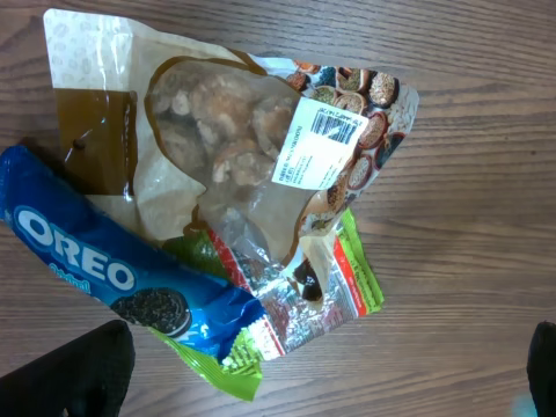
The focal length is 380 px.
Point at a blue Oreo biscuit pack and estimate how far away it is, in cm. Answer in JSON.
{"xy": [168, 297], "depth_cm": 22.3}
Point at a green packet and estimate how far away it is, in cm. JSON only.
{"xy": [279, 335], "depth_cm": 28.5}
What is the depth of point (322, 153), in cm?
20.2
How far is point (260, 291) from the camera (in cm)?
28.1
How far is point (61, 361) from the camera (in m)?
0.071
